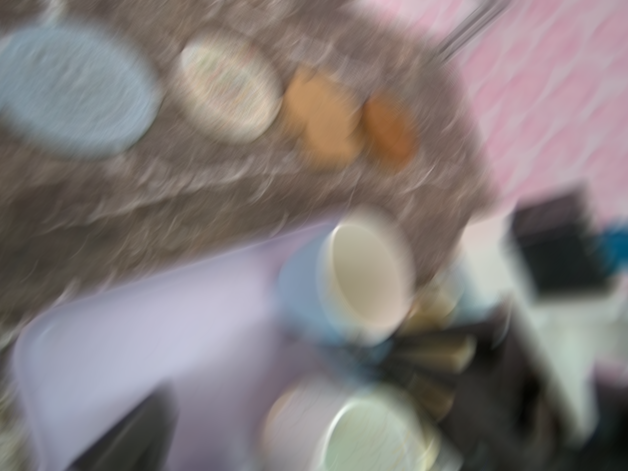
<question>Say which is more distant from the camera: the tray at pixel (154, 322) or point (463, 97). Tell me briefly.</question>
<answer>Of the two, the tray at pixel (154, 322) and point (463, 97), the farther is point (463, 97).</answer>
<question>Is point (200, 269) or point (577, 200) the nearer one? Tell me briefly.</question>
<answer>Looking at point (200, 269) and point (577, 200), what sits nearer the lens is point (577, 200).</answer>
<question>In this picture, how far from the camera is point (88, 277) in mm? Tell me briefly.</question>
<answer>From the viewpoint of this photo, point (88, 277) is 203 mm away.</answer>
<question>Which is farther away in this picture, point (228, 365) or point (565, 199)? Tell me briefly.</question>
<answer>Comparing point (565, 199) and point (228, 365), the more distant object is point (228, 365).</answer>
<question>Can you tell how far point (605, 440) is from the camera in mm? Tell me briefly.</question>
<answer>The estimated depth of point (605, 440) from the camera is 125 mm.</answer>
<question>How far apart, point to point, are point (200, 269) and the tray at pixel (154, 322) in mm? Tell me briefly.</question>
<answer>The 3D distance between point (200, 269) and the tray at pixel (154, 322) comes to 50 mm.</answer>
